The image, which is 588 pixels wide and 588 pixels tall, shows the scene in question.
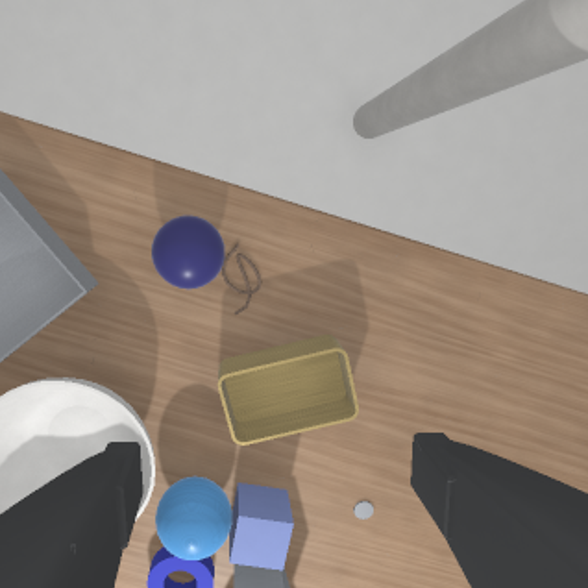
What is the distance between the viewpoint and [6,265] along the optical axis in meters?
0.369

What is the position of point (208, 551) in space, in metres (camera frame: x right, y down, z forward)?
(-0.073, 0.213, 0.382)

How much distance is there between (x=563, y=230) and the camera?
1.450 metres

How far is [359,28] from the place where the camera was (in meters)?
1.262

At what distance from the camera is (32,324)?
15.04 inches

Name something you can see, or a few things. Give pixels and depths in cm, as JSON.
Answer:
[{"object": "cube", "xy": [259, 527], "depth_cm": 40.0}, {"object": "coin", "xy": [363, 509], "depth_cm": 46.1}, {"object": "bowl", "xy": [49, 439], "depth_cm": 40.4}, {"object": "tray", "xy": [287, 389], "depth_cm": 42.5}, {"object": "ball", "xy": [187, 252], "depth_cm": 33.5}]

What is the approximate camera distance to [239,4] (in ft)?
3.964

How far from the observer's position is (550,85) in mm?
1360

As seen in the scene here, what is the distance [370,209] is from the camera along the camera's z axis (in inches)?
53.69

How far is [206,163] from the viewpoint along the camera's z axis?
1.276 metres

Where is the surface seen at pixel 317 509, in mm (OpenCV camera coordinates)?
(19, 207, 458)
